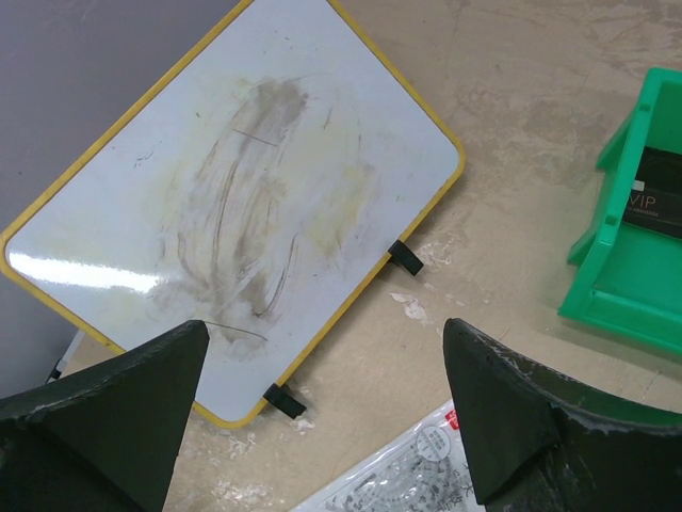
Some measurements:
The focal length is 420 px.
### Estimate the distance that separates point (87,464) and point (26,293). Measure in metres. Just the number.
0.388

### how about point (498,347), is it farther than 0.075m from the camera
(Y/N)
Y.

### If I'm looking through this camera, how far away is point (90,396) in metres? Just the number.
0.079

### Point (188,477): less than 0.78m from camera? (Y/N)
Y.

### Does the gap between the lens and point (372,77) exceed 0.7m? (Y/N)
N.

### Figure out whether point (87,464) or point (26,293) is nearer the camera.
point (87,464)

